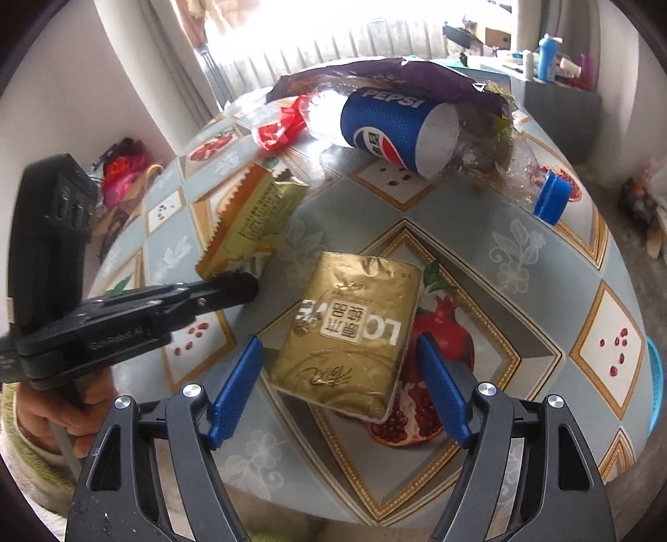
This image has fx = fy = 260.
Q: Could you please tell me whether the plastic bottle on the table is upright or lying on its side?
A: Lying on its side
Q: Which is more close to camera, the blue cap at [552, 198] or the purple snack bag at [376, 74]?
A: the blue cap
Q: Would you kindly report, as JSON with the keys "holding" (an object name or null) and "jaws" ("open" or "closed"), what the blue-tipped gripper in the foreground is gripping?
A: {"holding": null, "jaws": "open"}
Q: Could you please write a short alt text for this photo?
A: Gripper over a table of wrappers and packaging
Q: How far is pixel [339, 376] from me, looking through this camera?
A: 9.8 centimetres
